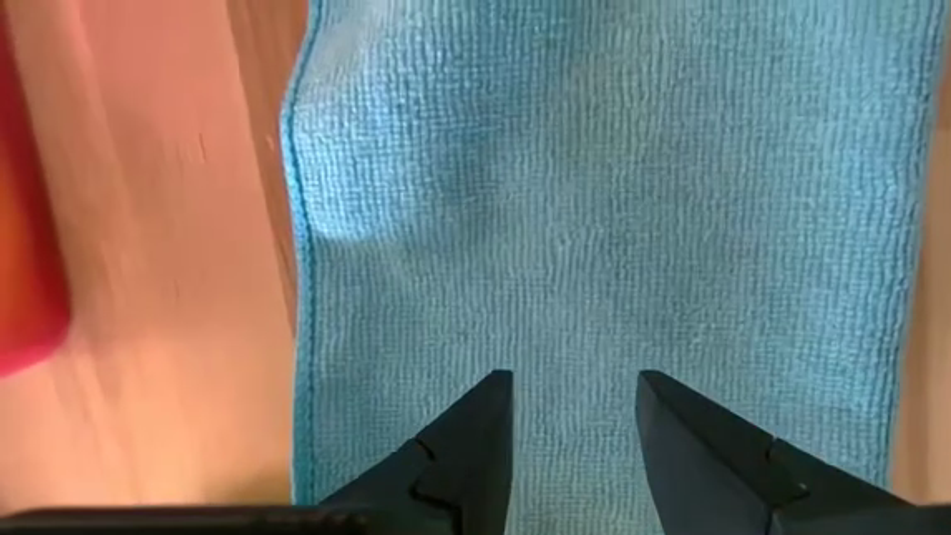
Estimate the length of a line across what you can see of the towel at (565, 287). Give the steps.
Actual span ≈ 15.3 cm
Edge pixels: (297, 287), (910, 287)
Apparent span = 910 - 297 = 613 px
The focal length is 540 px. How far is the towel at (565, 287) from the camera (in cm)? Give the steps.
Distance = focal length · actual span / apparent span = 540 · 15.3 / 613 = 13.5 cm
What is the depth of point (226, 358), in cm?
15.8
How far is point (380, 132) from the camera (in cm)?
13.0
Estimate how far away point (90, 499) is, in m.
0.177
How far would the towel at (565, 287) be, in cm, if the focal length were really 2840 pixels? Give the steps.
Distance = focal length · actual span / apparent span = 2840 · 15.3 / 613 = 70.9 cm
